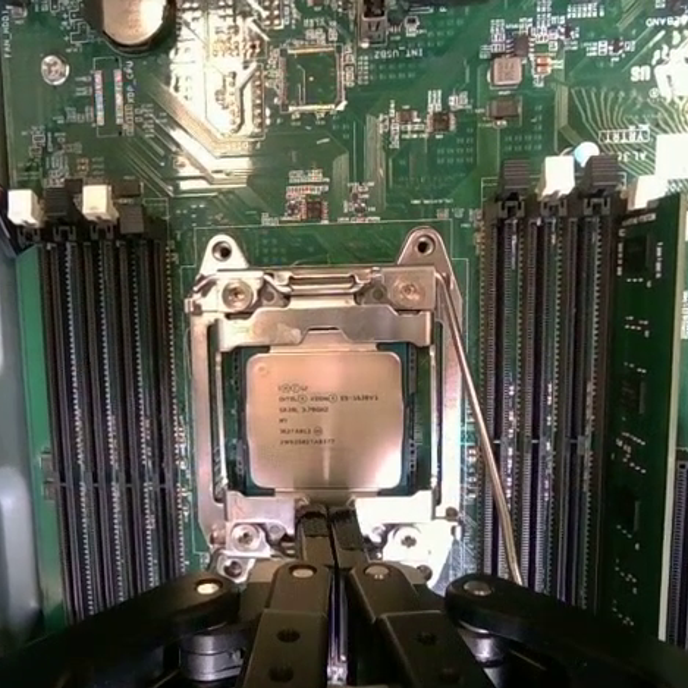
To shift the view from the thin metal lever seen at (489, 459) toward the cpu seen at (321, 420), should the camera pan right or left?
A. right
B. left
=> B.
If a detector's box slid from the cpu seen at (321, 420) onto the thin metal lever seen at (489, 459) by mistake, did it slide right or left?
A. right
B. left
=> A.
